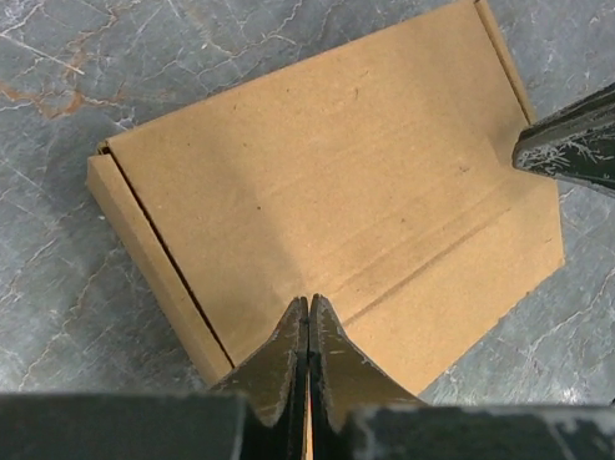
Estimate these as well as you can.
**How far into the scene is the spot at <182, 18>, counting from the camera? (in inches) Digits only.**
8.4

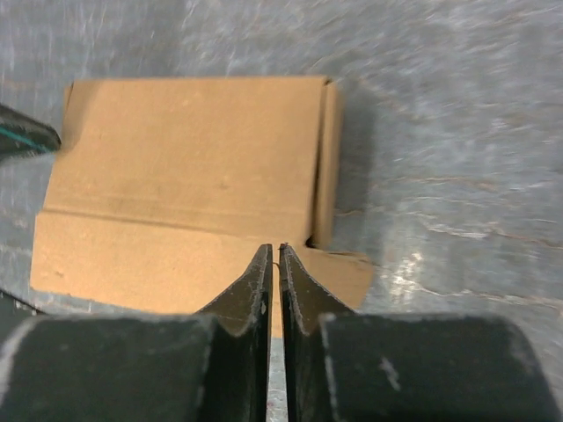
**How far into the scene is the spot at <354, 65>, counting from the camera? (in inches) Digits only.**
9.1

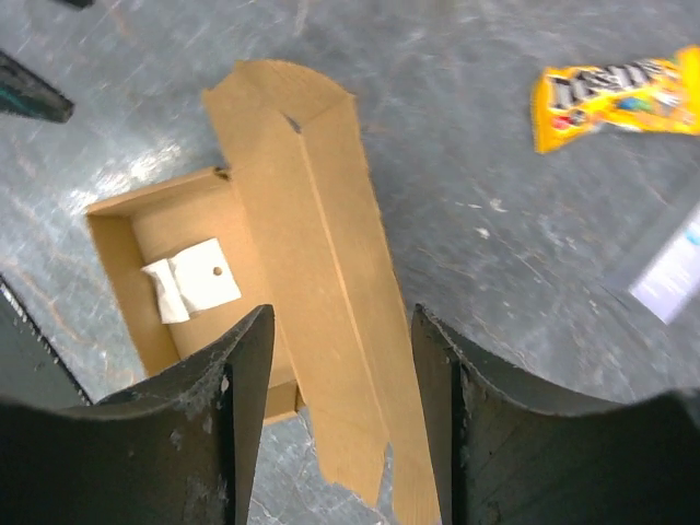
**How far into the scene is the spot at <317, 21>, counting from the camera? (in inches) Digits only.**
12.4

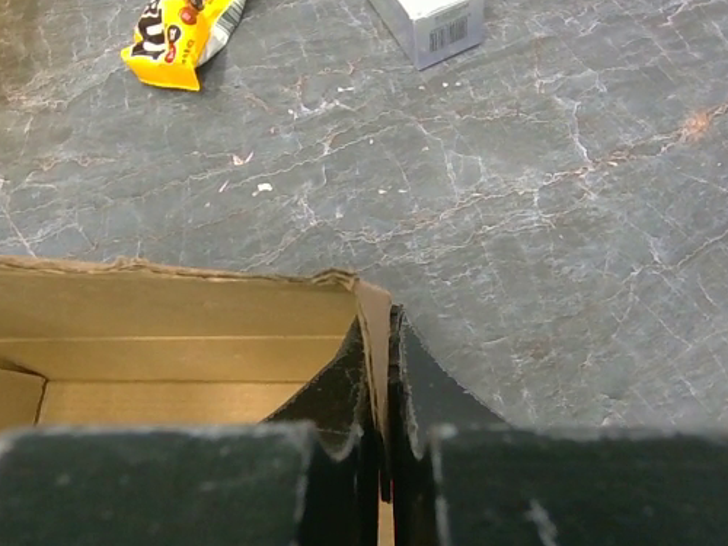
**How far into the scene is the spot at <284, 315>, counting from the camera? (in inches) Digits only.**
7.7

